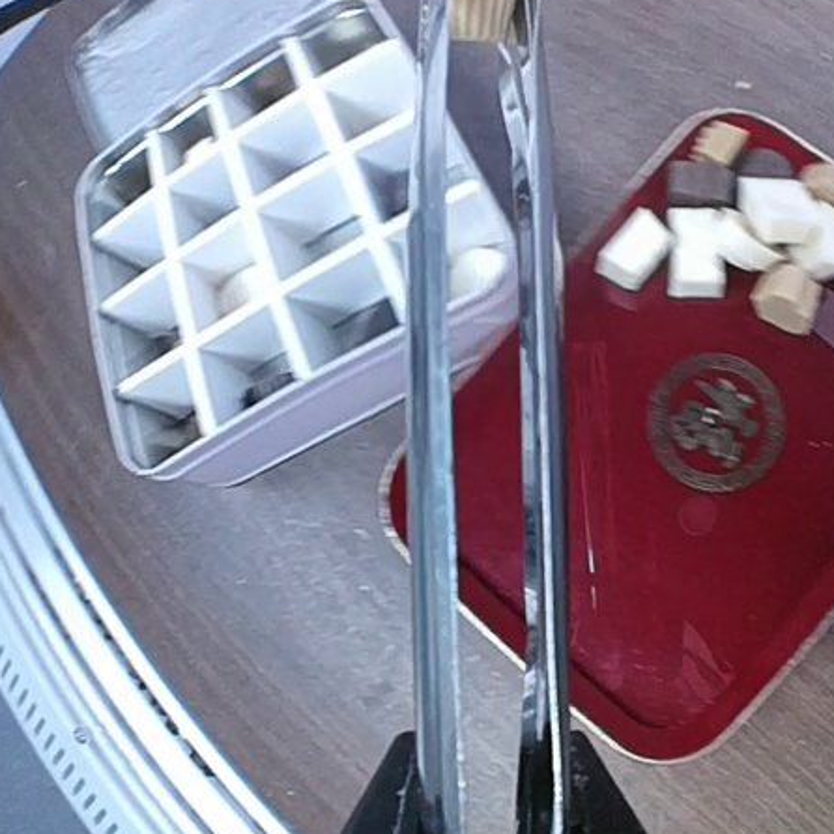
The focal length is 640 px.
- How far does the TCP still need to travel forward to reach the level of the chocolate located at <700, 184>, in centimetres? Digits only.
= 19.2
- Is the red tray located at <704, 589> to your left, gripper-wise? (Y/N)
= N
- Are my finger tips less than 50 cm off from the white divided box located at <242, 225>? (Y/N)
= Y
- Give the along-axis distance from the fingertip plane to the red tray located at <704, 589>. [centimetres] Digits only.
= 12.2
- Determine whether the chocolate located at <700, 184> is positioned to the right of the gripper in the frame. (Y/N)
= Y
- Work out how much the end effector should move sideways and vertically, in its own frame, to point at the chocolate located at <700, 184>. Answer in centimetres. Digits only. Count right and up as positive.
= (8.6, 8.0)
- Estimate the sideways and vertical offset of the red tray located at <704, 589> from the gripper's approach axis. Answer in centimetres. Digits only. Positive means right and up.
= (8.4, -6.6)
